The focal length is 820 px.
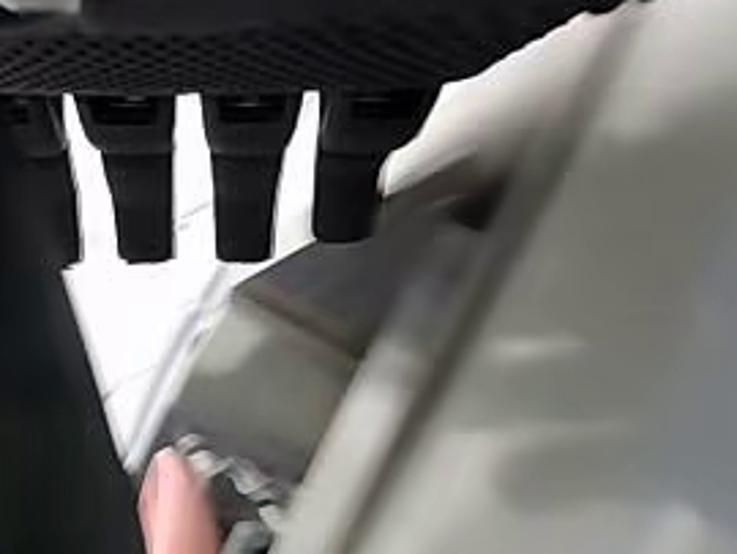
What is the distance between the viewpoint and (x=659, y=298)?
0.112 metres

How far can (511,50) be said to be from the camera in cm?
8.0

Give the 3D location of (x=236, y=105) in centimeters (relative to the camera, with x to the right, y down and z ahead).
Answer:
(-1.9, -2.4, 11.5)

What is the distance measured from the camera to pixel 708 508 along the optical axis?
0.072m

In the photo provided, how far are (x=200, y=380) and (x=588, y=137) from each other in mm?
309

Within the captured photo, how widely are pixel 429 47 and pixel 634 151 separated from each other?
0.062 meters

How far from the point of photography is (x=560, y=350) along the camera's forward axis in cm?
12.1

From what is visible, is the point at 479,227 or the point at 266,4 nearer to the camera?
the point at 266,4

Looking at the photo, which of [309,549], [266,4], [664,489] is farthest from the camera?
[309,549]

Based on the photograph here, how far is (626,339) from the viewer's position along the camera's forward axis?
11.2 cm

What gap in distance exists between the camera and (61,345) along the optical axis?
0.058 metres

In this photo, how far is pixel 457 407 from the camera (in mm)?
129

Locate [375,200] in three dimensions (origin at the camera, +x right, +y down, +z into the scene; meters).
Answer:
(0.001, -0.012, 0.132)

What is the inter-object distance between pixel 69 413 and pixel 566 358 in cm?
7.8

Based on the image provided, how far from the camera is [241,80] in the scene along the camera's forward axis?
8.6 centimetres

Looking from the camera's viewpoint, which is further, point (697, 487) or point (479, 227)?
point (479, 227)

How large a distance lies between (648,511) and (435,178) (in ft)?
0.365

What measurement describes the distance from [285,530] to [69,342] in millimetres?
100

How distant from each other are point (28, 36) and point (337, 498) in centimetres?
9.6

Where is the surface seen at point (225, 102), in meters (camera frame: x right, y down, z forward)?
(-0.020, -0.024, 0.113)

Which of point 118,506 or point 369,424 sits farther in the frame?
point 369,424

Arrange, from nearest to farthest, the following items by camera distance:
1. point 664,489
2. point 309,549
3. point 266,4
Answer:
point 266,4
point 664,489
point 309,549

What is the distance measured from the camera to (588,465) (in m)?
0.105
